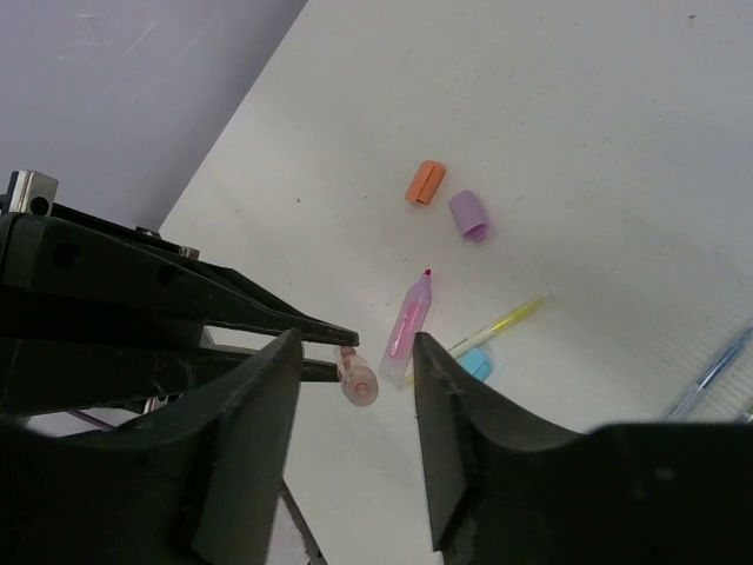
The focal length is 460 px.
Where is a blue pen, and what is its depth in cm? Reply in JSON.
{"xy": [694, 394], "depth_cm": 28.5}
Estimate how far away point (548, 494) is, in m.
0.04
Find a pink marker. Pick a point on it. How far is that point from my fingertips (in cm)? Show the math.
Where the fingertips would meet: at (357, 340), depth ~ 14.9 cm
Pink marker: at (393, 365), depth ~ 41.4 cm
Ahead = object depth - fingertip depth = 41.4 - 14.9 = 26.5 cm
Right of the fingertips ~ 2.1 cm
Down from the fingertips ~ 5.2 cm
Distance = sqrt(ahead**2 + right**2 + down**2) = sqrt(26.5**2 + 2.1**2 + 5.2**2) = 27.1 cm
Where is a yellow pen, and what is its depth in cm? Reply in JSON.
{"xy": [526, 308], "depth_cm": 36.1}
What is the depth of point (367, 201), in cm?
49.2
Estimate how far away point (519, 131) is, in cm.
40.7
